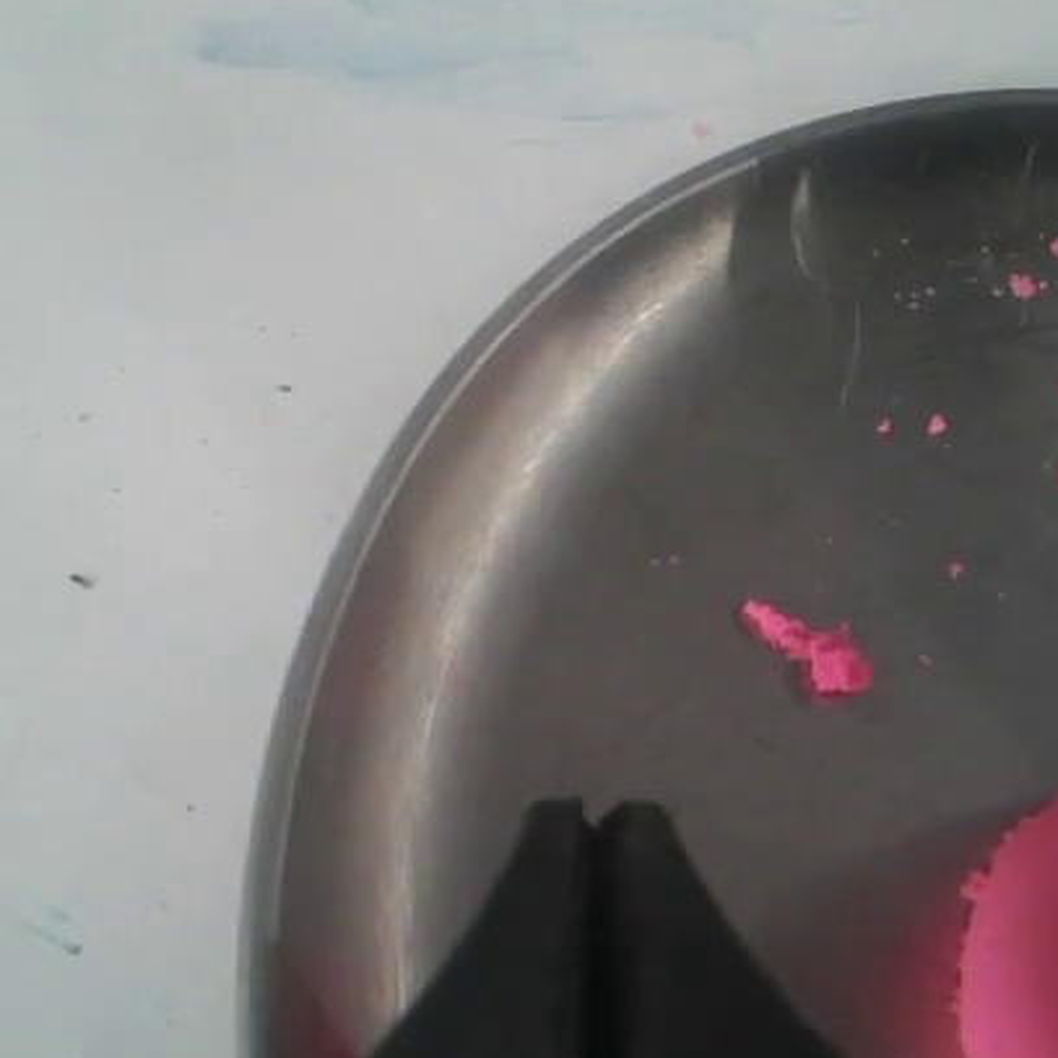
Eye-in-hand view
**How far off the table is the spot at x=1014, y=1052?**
Relative to the table, the height of the spot at x=1014, y=1052 is 1.9cm.

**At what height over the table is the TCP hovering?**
To bring its tips level with the table, the hand must descend 4.1cm.

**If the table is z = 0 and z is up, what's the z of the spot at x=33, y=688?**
The spot at x=33, y=688 is 0.0cm above the table.

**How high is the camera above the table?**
The lens's height over the table is 16.1cm.

